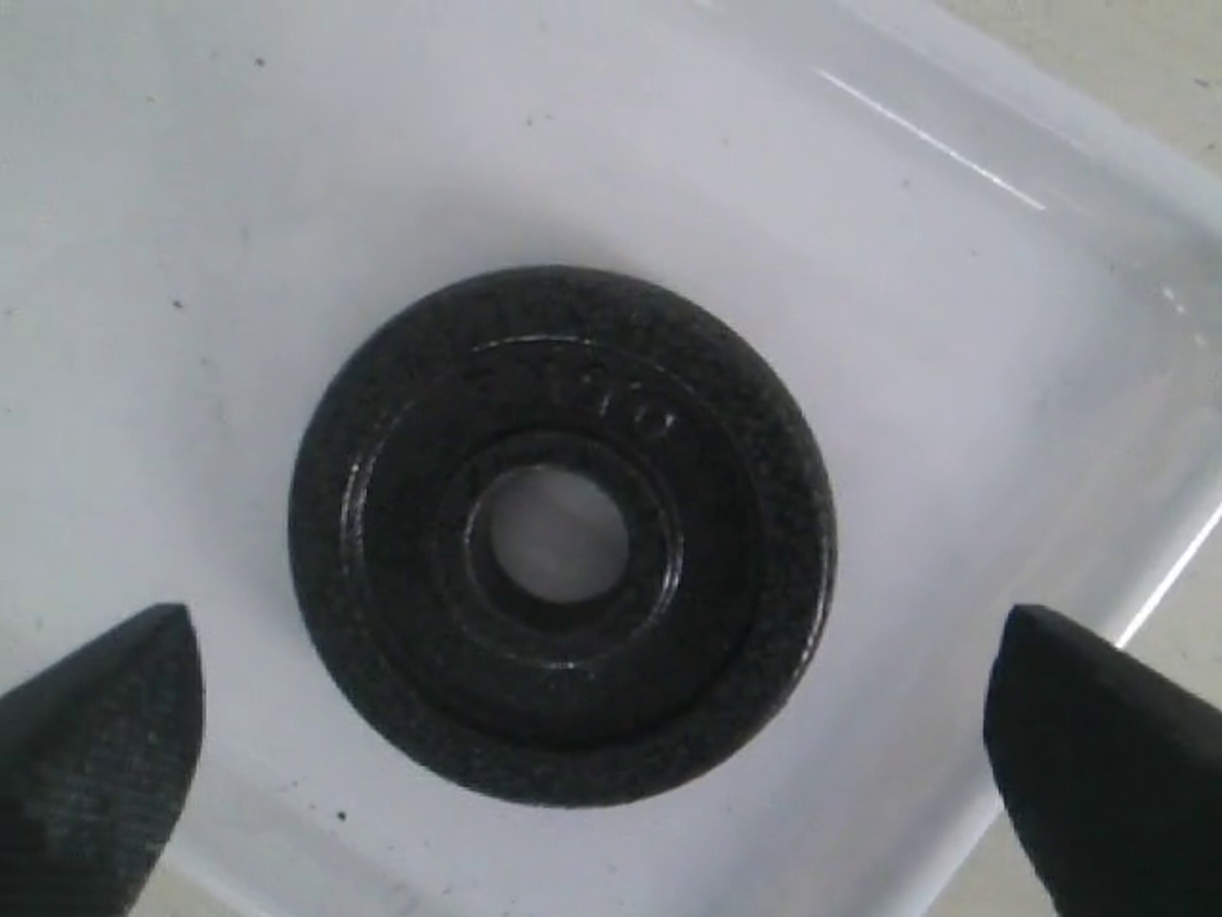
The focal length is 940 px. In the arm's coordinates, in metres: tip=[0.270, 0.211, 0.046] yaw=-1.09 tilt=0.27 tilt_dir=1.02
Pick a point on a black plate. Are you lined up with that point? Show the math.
Black plate: at (558, 537)
Going straight down, the gripper lands at: (632, 580)
Error right in the picture ≈ -0.014 m
Error up in the picture ≈ 0.003 m
Picture right, in the arm's axes = (cos(yaw), sin(yaw)) = (cos(-1.09), sin(-1.09)) = (0.462, -0.887)
Picture up, in the arm's axes = (-sin(yaw), cos(yaw)) = (0.887, 0.462)
Move = error right * picture right + error up * picture up = -0.014 * (0.462, -0.887) + 0.003 * (0.887, 0.462) = (-0.004, 0.014) m
New position = tip + move = (0.270, 0.211) + (-0.004, 0.014) = (0.266, 0.225) m
Length of the move = sqrt((-0.004)^2 + 0.014^2) = 0.015 m
Lined up (within 0.02 m)? 0.015 < 0.02, so yes
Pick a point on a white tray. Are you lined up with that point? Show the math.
White tray: at (231, 213)
Going straight down, the gripper lands at: (632, 580)
Error right in the picture ≈ -0.077 m
Error up in the picture ≈ 0.060 m
Picture right, in the arm's axes = (cos(yaw), sin(yaw)) = (cos(-1.09), sin(-1.09)) = (0.462, -0.887)
Picture up, in the arm's axes = (-sin(yaw), cos(yaw)) = (0.887, 0.462)
Move = error right * picture right + error up * picture up = -0.077 * (0.462, -0.887) + 0.060 * (0.887, 0.462) = (0.018, 0.096) m
New position = tip + move = (0.270, 0.211) + (0.018, 0.096) = (0.288, 0.307) m
Length of the move = sqrt(0.018^2 + 0.096^2) = 0.098 m
Lined up (within 0.02 m)? 0.098 >= 0.02, so no
